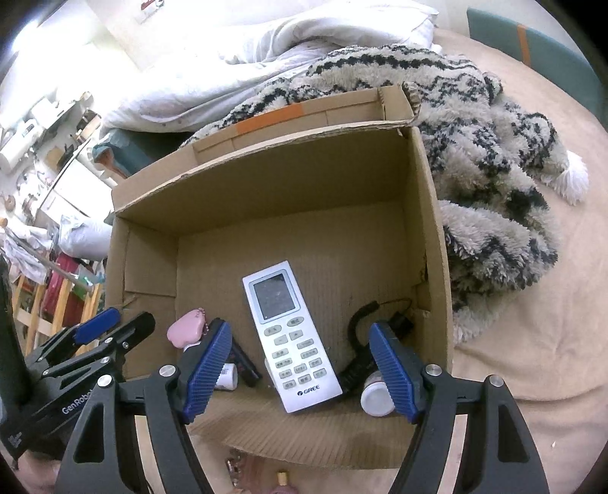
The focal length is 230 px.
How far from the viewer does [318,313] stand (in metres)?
0.205

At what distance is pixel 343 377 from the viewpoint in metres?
0.173

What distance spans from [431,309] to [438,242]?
0.041 metres

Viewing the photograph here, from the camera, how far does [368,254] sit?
199 mm

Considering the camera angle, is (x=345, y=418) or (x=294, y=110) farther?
(x=294, y=110)

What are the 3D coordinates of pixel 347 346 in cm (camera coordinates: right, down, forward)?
(3.9, 7.1, 19.0)

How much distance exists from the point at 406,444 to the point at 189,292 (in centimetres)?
26.8

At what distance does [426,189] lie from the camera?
99 millimetres

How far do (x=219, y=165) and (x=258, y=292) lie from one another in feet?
0.348

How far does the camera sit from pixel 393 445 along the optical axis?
0.316 feet

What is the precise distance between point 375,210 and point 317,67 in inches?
11.26

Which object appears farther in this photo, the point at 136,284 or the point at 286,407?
the point at 136,284

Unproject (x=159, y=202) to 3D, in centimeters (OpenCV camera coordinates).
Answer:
(-13.1, -5.6, 18.0)

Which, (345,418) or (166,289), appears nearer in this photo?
(345,418)

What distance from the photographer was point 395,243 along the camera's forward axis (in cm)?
19.2

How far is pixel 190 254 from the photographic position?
0.270 meters

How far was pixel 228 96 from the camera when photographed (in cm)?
39.0

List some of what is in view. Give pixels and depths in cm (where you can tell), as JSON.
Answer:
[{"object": "small white bottle", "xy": [226, 376], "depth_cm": 19.0}, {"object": "black stick", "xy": [245, 361], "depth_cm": 21.4}, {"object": "white-capped bottle", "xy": [376, 395], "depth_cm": 13.7}, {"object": "black flashlight", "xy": [357, 365], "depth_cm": 17.2}, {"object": "fuzzy black-and-cream blanket", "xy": [494, 160]}, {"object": "pink pouch", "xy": [186, 329], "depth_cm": 22.8}]
